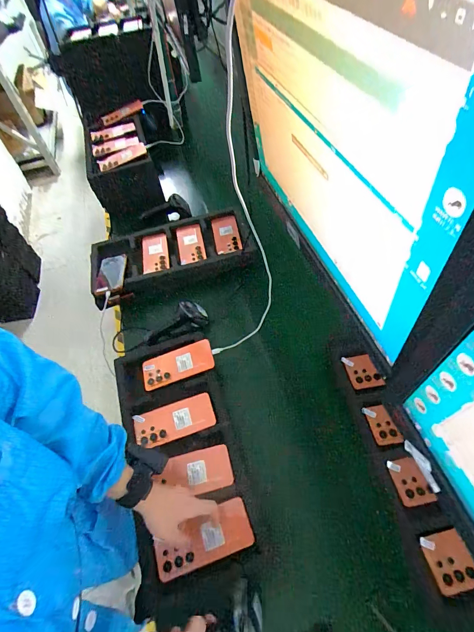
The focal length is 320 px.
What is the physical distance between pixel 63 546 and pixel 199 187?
1.319 metres

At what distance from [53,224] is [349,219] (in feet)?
8.229

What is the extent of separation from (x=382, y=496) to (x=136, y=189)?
1.169 m

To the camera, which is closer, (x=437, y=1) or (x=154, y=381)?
(x=437, y=1)

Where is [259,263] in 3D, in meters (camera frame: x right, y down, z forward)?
(0.067, -0.157, 0.953)

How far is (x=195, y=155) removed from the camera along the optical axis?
4.187ft

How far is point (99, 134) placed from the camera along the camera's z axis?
4.147 ft

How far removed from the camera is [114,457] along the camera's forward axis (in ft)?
1.475

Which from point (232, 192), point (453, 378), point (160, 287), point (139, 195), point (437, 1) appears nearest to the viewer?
point (437, 1)

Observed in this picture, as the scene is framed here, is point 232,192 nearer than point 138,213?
No

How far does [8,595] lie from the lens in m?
0.265

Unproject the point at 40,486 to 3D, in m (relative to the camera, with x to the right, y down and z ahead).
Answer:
(-0.204, 0.178, 0.331)

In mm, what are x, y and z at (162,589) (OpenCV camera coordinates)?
(-124, 457, 531)

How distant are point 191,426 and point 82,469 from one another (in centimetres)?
29.2

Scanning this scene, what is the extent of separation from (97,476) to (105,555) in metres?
0.131

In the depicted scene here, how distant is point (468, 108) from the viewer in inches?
4.76

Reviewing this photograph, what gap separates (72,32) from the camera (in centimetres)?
147.9

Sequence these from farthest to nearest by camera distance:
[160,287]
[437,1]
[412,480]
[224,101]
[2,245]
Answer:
[2,245]
[224,101]
[160,287]
[412,480]
[437,1]

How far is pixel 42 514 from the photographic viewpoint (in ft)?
1.071

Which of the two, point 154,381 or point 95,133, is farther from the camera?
point 95,133

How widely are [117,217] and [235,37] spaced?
2.999 feet

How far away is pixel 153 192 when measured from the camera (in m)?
1.189

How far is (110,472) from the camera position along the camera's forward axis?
1.455 ft
